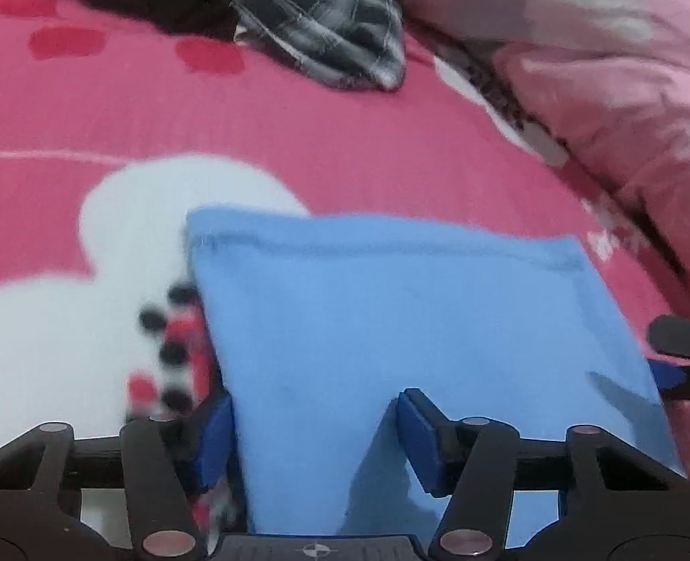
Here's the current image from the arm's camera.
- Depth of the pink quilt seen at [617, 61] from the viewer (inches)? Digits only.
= 14.8
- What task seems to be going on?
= Folding or handling a cloth
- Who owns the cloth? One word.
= Unknown
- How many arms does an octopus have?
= Eight arms
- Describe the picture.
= Black gripper fingers with blue pads are over a light blue cloth lying on a pink and white patterned bedspread, with a plaid fabric and pink bedding behind it.
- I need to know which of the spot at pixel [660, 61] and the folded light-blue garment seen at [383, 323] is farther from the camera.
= spot at pixel [660, 61]
